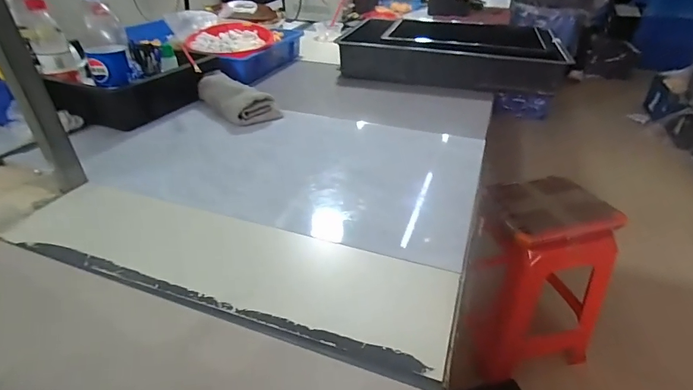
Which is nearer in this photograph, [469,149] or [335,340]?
[335,340]

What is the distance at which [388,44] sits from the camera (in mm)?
1068

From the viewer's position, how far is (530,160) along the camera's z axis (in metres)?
2.237

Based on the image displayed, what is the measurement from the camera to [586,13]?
2.338 m

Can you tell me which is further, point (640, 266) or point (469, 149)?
point (640, 266)

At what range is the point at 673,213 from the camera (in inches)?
69.61

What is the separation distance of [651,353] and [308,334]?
4.400 ft

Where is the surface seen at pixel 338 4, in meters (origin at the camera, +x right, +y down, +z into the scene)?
(-0.033, -0.787, 1.640)

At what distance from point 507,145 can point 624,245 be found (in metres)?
0.947

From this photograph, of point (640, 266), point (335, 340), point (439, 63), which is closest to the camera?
point (335, 340)

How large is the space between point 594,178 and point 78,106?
7.117 feet

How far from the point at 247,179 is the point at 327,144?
7.19 inches

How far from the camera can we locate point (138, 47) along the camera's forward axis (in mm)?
838

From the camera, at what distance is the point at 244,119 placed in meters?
0.830

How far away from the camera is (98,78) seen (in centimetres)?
76.9

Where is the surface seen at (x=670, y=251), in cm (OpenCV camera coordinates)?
(131.8, 22.9, 161.6)

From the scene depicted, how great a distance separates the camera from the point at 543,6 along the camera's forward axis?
230.8cm

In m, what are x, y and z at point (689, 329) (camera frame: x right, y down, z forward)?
(1.129, 0.441, 1.305)

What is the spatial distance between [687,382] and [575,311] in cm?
35.2

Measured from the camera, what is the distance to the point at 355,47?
1071 mm

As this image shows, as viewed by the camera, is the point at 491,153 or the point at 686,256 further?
the point at 491,153

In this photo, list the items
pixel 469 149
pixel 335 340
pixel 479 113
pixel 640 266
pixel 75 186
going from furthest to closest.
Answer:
1. pixel 640 266
2. pixel 479 113
3. pixel 469 149
4. pixel 75 186
5. pixel 335 340

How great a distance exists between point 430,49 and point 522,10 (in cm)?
174.9
